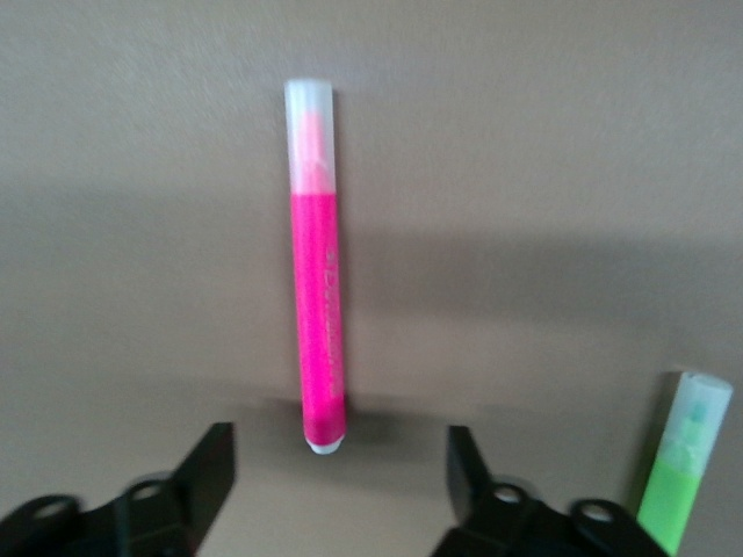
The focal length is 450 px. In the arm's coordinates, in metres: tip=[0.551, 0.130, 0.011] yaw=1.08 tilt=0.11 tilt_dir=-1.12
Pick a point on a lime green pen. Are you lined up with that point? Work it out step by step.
Lime green pen: pixel (684, 483)
Where the gripper would land: (347, 430)
Error right in the image ≈ 0.127 m
Error up in the image ≈ -0.018 m
Image right, in the arm's axes = (cos(yaw), sin(yaw)) = (cos(1.08), sin(1.08)) = (0.471, 0.882)
Image up, in the arm's axes = (-sin(yaw), cos(yaw)) = (-0.882, 0.471)
Move = error right × image right + error up × image up = 0.127 × (0.471, 0.882) + (-0.018) × (-0.882, 0.471) = (0.076, 0.104) m
New position = tip + move = (0.551, 0.130) + (0.076, 0.104) = (0.627, 0.234) m
Distance to move = √(0.076² + 0.104²) = 0.129 m
Lined up (within 0.02 m)? 0.129 ≥ 0.02, so no
